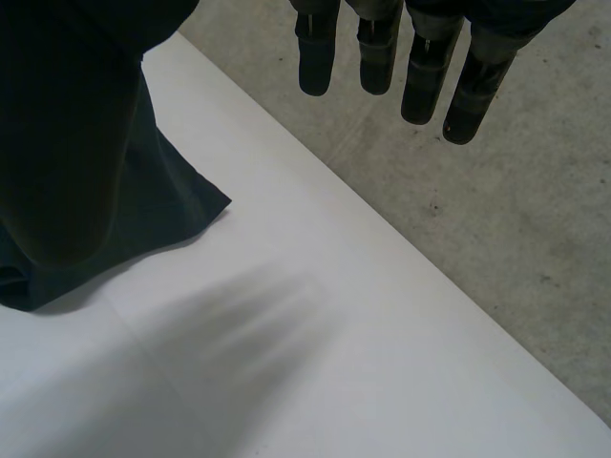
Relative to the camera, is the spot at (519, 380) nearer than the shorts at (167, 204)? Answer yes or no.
no
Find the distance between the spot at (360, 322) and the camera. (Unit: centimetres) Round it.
38
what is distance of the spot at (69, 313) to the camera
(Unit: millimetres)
211
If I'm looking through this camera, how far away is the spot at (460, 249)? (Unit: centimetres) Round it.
64
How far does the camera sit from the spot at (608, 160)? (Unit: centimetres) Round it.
53
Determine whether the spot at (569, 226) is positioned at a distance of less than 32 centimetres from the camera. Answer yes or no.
no
